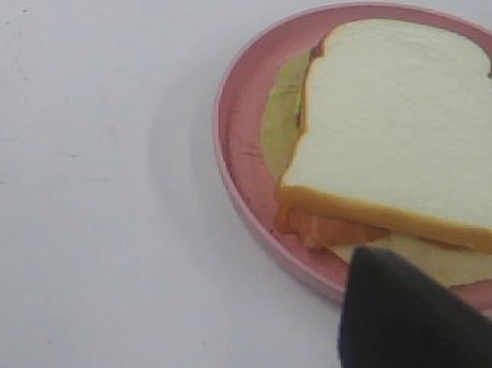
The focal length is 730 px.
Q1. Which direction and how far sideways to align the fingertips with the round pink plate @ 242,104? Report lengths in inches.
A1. right 2.6 inches

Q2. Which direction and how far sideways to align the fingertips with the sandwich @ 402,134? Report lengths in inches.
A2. right 5.5 inches

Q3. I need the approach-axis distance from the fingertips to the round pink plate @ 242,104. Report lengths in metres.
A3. 0.303 metres

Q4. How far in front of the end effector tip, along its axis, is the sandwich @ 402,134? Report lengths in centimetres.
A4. 24.1 centimetres

